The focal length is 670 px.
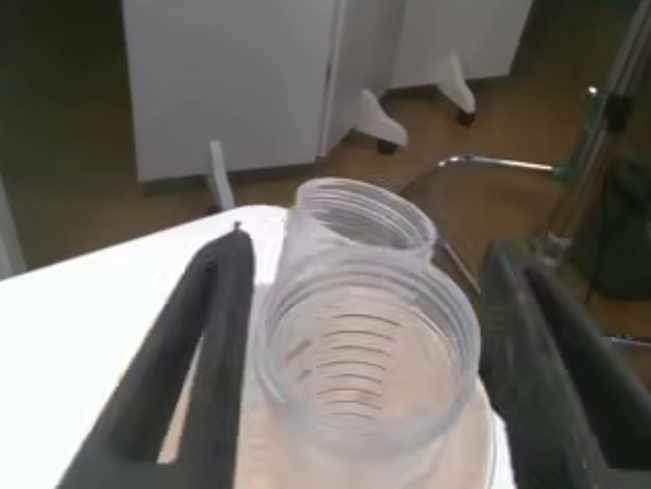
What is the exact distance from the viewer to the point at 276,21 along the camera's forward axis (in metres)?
1.248

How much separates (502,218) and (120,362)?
4.403 feet

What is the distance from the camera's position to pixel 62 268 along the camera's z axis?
270 millimetres

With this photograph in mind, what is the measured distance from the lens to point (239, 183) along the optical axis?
1468 mm

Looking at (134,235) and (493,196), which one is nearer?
(134,235)

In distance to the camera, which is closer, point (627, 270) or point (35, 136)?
point (627, 270)

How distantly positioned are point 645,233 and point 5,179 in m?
1.308

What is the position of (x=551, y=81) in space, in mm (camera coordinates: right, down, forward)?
(671, -482, 2023)

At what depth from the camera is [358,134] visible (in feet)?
5.447

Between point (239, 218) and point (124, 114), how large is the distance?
1474 mm

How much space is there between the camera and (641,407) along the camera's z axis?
0.097 metres

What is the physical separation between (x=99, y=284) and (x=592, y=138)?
0.718 meters

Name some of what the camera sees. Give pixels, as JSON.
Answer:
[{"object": "upright clear tube", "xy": [368, 372]}]

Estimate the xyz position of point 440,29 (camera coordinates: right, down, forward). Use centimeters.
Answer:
(29.3, -54.4, 174.1)

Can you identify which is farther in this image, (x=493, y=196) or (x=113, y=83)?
(x=113, y=83)

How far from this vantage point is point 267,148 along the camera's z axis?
144.0cm

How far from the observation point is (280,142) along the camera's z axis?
1.436 metres

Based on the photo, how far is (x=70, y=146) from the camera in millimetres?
1550
